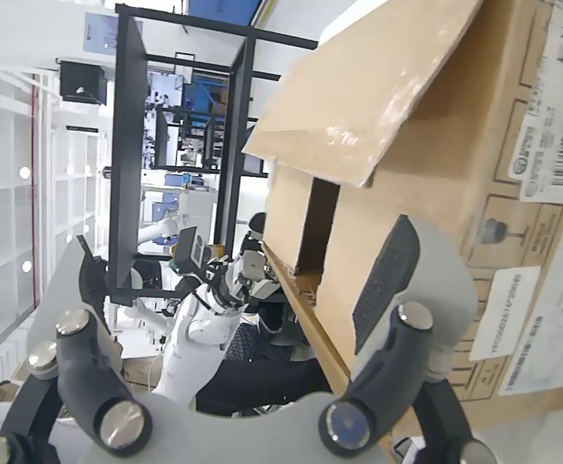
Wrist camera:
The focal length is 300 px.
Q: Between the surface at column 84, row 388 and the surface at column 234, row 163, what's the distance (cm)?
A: About 80.4 cm, straight-line.
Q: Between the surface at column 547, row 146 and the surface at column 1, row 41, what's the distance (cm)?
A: About 447.4 cm, straight-line.
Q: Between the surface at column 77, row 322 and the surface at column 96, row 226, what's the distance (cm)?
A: About 628.2 cm, straight-line.
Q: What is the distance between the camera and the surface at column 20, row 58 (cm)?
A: Around 279.5 cm.
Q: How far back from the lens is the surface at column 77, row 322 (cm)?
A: That's 7.4 cm.
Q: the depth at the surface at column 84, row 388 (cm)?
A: Its depth is about 6.3 cm.
